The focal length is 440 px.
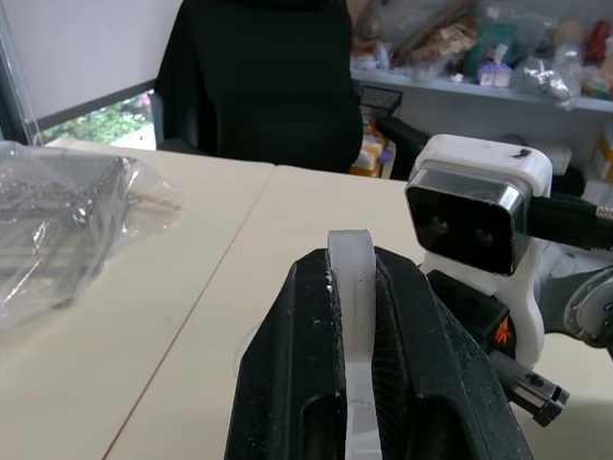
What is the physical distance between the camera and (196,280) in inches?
17.04

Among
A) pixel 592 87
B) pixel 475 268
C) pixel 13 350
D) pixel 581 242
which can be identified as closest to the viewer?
pixel 581 242

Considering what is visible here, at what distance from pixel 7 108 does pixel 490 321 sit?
1022 millimetres

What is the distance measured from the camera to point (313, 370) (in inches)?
2.41

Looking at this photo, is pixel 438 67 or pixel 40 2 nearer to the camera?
pixel 40 2

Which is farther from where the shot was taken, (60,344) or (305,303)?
(60,344)

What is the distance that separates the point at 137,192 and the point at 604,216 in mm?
460

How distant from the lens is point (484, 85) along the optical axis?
4.932 feet

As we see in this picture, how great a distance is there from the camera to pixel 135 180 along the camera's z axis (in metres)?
0.493

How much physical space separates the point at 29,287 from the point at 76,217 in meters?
0.075

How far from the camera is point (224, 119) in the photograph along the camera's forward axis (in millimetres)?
1058

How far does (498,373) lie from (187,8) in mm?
1196

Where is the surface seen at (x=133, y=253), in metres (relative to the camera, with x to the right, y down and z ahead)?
(-0.184, 0.025, 0.463)

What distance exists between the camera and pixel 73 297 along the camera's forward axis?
1.299 feet

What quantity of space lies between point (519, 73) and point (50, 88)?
1412 mm

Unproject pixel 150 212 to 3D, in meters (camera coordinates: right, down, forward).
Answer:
(-0.179, -0.020, 0.498)

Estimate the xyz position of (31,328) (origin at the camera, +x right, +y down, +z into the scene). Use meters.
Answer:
(-0.237, 0.085, 0.370)

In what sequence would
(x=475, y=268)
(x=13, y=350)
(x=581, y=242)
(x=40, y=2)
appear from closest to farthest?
(x=581, y=242), (x=475, y=268), (x=13, y=350), (x=40, y=2)

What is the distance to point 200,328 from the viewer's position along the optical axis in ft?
1.240

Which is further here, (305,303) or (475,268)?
(475,268)

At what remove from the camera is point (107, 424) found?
29.9 centimetres

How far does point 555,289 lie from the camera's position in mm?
225

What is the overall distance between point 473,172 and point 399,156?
1.058 metres
